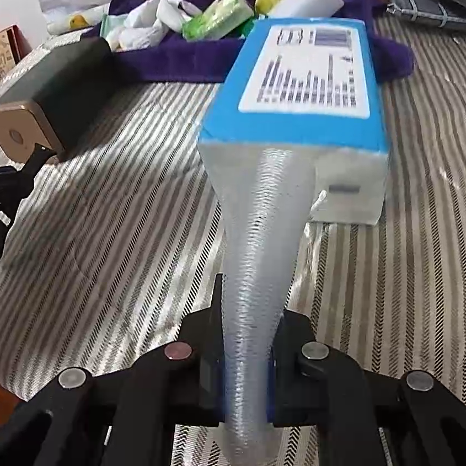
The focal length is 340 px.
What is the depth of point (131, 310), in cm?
16.8
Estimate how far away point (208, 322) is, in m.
0.093
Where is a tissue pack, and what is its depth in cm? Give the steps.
Position in the image: (299, 87)
Edge pixels: (205, 115), (383, 122)
Size in pixels = sqrt((383 - 205)**2 + (122 - 115)**2) = 178 px
Actual size ~ 8.6 cm
Depth = focal length * actual size / size in pixels = 340 * 8.6 / 178 = 16.4 cm
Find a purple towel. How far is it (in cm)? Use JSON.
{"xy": [176, 60], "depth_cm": 29.1}
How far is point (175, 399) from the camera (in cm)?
6.5
